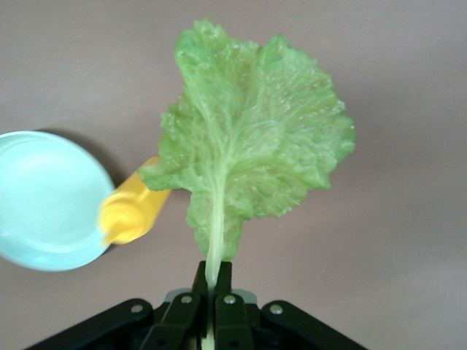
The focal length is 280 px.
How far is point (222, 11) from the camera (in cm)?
32.7
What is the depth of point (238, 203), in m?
0.162
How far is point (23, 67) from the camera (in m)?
0.340
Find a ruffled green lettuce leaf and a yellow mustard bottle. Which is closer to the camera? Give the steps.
Ruffled green lettuce leaf: at (248, 146), depth ≈ 15.4 cm
Yellow mustard bottle: at (131, 215), depth ≈ 23.9 cm
Comparison: 15.4 < 23.9
Closer: ruffled green lettuce leaf
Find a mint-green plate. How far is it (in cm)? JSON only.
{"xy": [44, 197], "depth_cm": 38.3}
